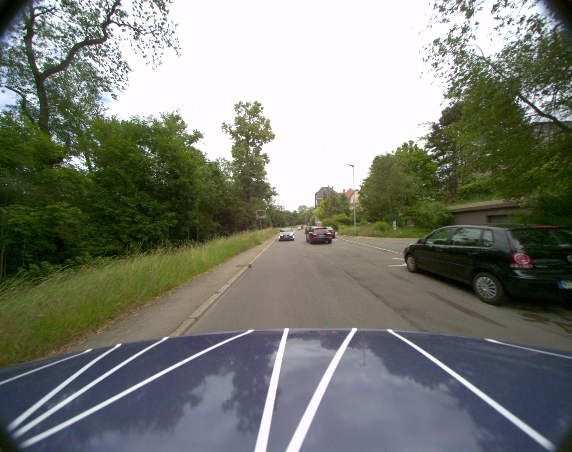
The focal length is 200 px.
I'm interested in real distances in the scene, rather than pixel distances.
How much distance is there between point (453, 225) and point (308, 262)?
68.0 feet

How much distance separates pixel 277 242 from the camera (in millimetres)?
21264

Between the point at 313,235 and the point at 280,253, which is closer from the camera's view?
the point at 280,253

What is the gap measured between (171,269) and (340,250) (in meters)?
9.12

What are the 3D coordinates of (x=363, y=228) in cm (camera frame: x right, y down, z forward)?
(1014, 10, 2656)

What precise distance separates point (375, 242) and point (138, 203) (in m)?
18.1

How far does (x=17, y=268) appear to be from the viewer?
10680 mm

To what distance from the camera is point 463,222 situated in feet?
65.1

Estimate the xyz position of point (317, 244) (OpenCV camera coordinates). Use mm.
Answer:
(2523, 1358, 16434)

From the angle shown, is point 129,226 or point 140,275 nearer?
point 140,275

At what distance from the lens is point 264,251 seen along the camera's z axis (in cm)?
1316

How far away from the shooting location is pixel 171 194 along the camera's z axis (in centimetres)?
1718

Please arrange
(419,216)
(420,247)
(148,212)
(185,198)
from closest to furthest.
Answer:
1. (420,247)
2. (148,212)
3. (185,198)
4. (419,216)

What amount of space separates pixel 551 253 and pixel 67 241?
20685 mm

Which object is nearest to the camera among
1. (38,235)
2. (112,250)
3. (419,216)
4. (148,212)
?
(38,235)

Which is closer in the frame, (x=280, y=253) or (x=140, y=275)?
(x=140, y=275)

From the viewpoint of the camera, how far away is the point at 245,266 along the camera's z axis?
870 cm

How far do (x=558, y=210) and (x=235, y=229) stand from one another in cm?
3627

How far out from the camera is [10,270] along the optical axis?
10.1 metres

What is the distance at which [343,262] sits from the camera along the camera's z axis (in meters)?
8.66

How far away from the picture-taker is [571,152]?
5.48 m

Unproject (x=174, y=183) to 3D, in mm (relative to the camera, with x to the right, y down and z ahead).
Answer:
(-8718, -3473, 15555)

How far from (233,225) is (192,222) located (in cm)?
1866
